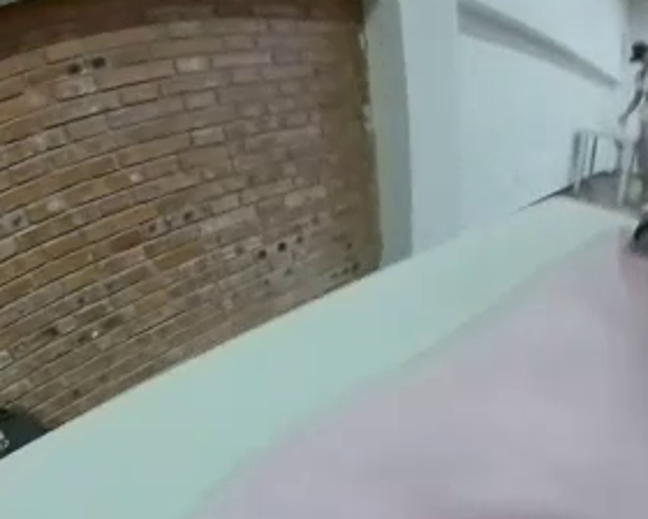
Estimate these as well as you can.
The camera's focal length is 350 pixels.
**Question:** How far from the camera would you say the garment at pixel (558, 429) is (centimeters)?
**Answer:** 14.6 centimeters

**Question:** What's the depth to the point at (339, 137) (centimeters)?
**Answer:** 150.4 centimeters

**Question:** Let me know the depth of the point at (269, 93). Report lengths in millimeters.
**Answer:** 1258 millimeters

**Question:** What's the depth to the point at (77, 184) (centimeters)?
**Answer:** 90.7 centimeters

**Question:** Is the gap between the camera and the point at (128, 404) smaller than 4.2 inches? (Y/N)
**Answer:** N

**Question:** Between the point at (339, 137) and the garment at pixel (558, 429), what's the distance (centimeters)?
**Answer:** 148.2 centimeters

